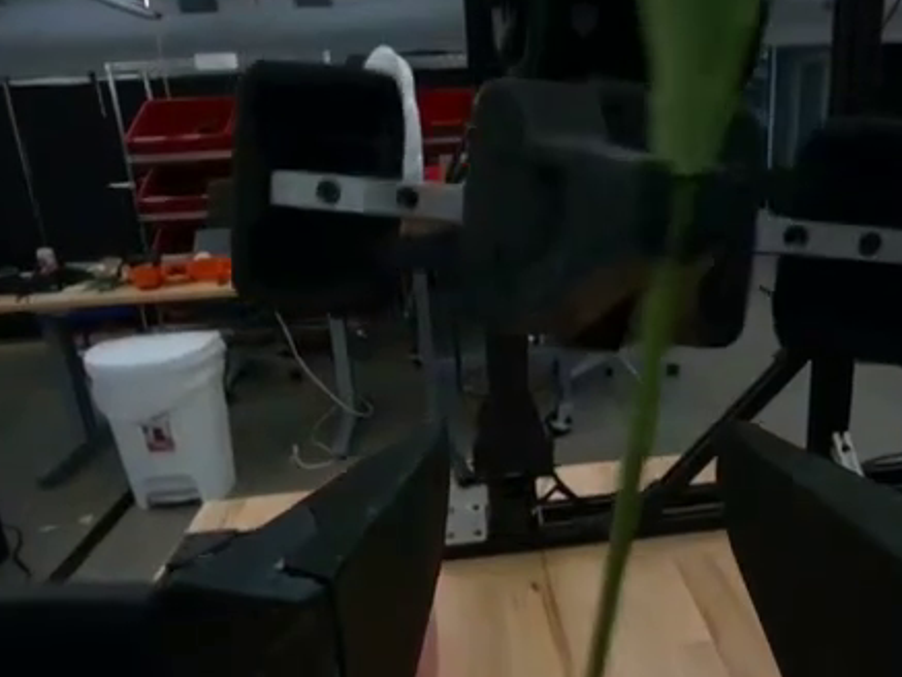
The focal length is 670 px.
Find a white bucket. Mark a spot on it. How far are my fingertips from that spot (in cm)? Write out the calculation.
Where the fingertips would meet: at (594, 455), depth ≈ 11.0 cm
White bucket: at (153, 372), depth ≈ 225.8 cm
Ahead = object depth − fingertip depth = 225.8 − 11.0 = 214.8 cm
Right of the fingertips ≈ -129.8 cm
Down from the fingertips ≈ 9.7 cm
Distance = √(ahead² + right² + down²) = √(214.8² + (-129.8)² + 9.7²) = 251.2 cm
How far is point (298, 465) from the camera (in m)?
2.691
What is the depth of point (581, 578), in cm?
69.5
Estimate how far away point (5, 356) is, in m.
4.003
